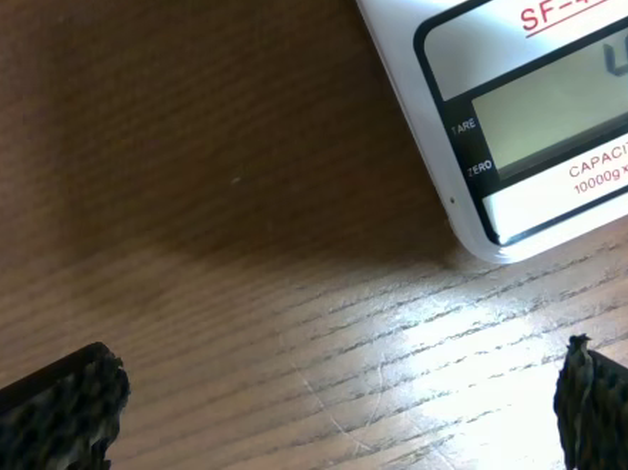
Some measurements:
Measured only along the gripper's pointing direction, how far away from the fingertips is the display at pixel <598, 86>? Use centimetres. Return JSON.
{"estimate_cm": 3.5}
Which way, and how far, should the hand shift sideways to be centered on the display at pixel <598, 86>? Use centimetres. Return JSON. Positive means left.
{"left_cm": -5.8}
